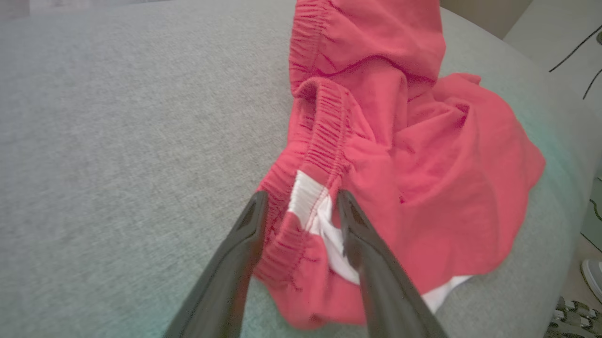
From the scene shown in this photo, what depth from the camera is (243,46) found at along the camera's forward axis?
7.78 inches

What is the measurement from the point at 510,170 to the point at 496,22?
0.879m

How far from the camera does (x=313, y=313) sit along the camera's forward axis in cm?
8.9

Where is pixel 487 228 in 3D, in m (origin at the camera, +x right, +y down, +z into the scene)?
(0.103, 0.027, 0.124)

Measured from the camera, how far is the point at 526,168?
0.558 feet

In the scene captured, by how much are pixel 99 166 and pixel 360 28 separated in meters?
0.162

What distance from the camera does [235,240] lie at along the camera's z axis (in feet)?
0.257

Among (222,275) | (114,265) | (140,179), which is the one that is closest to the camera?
(222,275)

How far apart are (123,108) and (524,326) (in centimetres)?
28.0

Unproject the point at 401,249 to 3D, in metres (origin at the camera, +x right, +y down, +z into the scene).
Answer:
(0.048, 0.034, 0.111)

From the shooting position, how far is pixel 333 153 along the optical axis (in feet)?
0.372

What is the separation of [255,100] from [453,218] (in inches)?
5.67

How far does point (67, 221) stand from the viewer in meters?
0.098

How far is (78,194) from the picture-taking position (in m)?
0.105

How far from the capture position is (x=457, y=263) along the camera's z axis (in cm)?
12.6

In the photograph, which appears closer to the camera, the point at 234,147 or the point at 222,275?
the point at 222,275

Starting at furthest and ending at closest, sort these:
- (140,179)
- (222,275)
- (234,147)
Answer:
(234,147), (140,179), (222,275)

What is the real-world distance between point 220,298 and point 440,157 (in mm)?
130

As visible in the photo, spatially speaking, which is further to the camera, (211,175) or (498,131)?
(498,131)

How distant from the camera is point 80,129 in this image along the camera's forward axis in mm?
123

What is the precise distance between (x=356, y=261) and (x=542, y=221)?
0.205 metres

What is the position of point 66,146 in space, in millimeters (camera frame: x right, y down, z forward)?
(-125, -18, 116)

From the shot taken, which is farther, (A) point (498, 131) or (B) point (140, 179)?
(A) point (498, 131)
